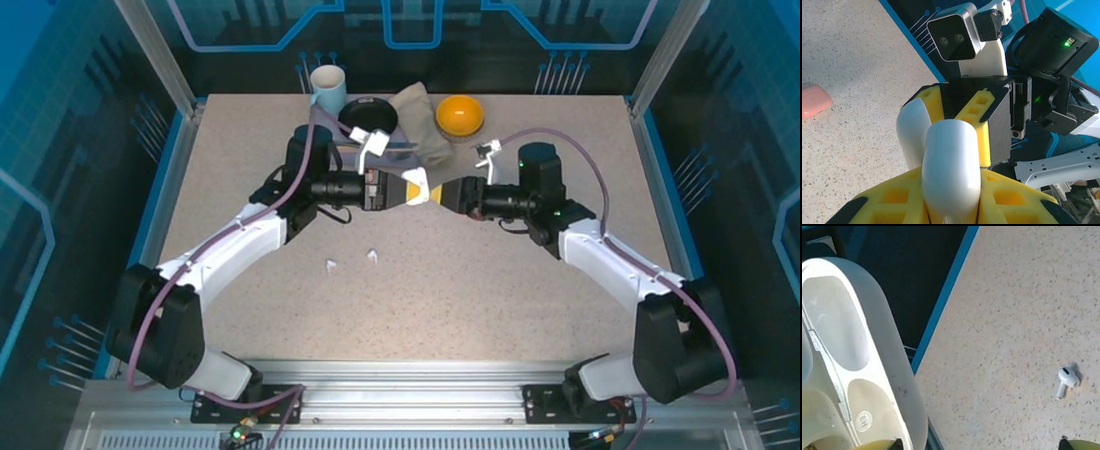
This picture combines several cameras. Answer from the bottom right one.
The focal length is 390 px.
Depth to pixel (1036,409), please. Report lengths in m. roughly 0.413 metres
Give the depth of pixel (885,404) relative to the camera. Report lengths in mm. roughly 98 millimetres
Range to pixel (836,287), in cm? roughly 9.1 centimetres
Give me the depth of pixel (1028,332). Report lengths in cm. roughly 46.6 centimetres
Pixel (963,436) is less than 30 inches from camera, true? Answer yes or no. yes
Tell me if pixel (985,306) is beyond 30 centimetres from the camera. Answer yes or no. yes
